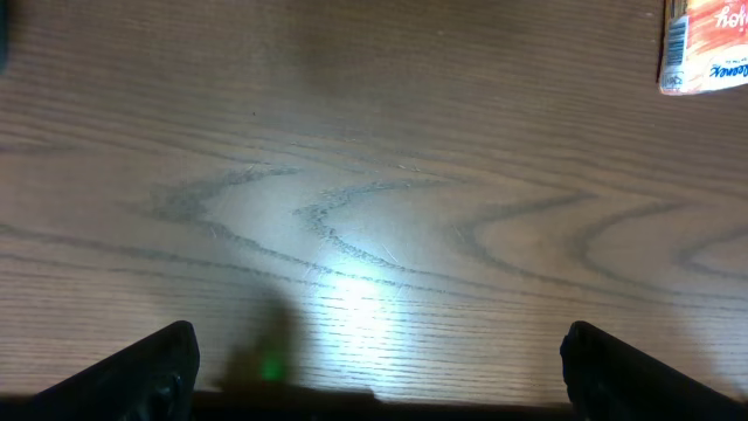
you're the gripper. is the orange packet less than 20 centimeters from your fingertips? No
